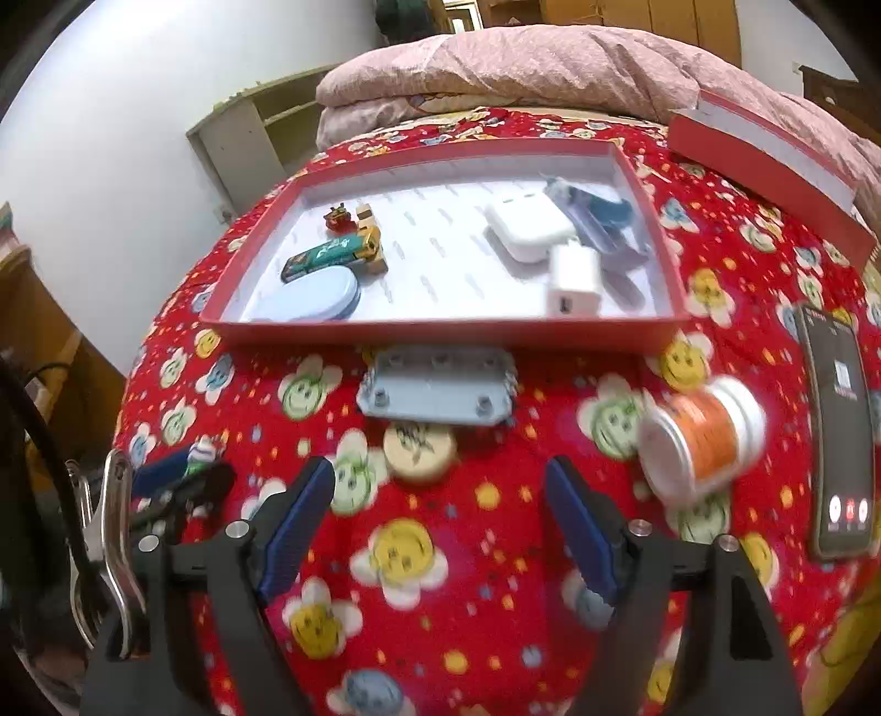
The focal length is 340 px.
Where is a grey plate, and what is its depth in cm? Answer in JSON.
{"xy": [437, 391], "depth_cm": 14.7}
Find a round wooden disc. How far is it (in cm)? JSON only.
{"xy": [419, 449], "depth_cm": 13.6}
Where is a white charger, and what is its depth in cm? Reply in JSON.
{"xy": [572, 281], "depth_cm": 14.1}
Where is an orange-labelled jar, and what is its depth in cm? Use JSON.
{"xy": [702, 434], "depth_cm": 8.7}
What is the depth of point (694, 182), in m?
0.198
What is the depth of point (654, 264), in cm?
15.1
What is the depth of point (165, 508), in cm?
10.6
